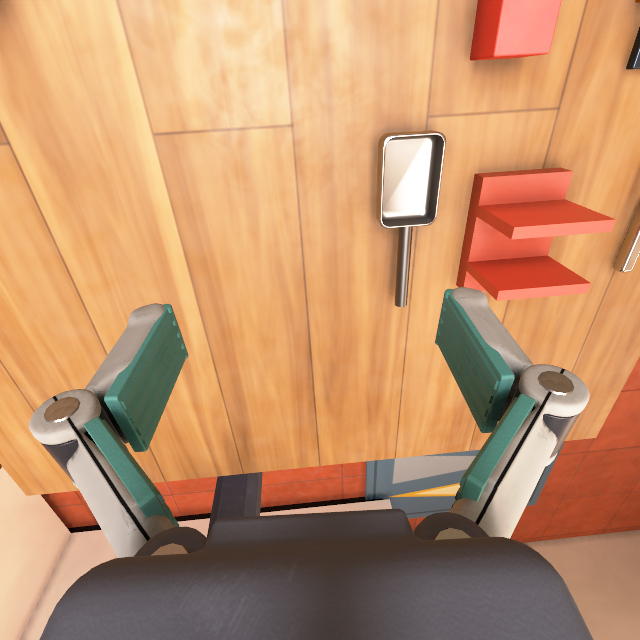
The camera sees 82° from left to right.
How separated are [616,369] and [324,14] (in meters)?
0.66

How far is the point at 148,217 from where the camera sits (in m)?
0.41

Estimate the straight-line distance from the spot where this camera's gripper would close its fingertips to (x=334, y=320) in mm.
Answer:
366

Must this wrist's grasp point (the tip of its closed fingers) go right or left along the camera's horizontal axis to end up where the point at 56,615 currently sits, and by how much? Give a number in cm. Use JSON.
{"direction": "left", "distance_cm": 3.0}

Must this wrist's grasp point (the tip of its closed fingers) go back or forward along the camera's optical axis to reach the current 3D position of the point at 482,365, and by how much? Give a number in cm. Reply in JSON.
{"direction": "back", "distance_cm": 3.4}

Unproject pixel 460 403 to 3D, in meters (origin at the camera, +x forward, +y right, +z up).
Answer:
(0.610, 0.235, -0.140)

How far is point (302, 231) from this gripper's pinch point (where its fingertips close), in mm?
313

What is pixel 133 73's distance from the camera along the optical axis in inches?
13.29

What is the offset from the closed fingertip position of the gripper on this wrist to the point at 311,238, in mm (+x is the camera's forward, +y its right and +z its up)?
(300, -7, 98)

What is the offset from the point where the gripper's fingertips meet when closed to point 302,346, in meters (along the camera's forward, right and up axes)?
(0.384, -0.021, -0.037)

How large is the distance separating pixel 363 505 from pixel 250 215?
6.354ft

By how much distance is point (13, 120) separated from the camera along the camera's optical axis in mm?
350

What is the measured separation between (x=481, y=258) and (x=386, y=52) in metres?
0.24

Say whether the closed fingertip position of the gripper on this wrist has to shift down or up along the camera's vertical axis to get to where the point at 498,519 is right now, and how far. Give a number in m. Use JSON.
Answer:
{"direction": "down", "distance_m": 0.039}

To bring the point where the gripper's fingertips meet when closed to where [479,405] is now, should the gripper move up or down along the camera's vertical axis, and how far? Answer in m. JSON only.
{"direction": "down", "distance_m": 0.024}

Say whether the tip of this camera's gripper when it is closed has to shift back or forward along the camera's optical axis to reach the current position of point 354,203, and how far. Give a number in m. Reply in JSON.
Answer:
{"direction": "forward", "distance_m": 0.282}

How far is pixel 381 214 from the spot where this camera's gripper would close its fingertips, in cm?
29.8

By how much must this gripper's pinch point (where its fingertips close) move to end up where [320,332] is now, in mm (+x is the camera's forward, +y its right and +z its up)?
(374, 4, -17)

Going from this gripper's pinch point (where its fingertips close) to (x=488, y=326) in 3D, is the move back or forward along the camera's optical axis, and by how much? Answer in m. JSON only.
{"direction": "back", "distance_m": 0.027}

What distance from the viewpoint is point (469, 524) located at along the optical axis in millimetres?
65
